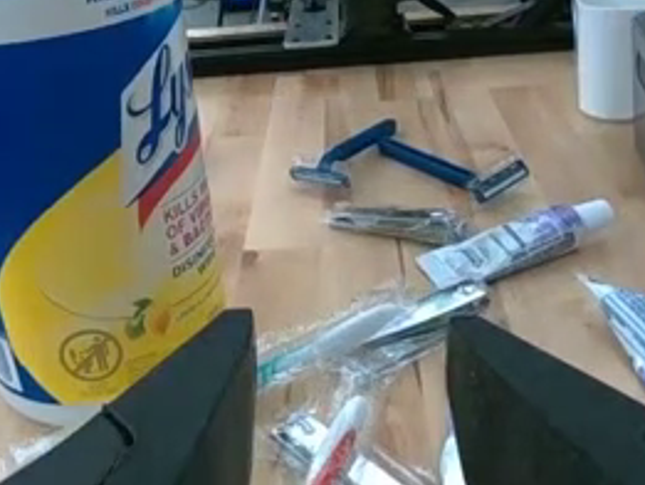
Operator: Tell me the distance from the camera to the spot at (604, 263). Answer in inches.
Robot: Roughly 12.8 inches from the viewpoint.
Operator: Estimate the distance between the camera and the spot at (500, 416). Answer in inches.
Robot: Approximately 3.5 inches.
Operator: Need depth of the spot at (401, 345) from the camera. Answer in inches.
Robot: Around 11.4 inches.
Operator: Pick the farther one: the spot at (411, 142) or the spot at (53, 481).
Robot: the spot at (411, 142)
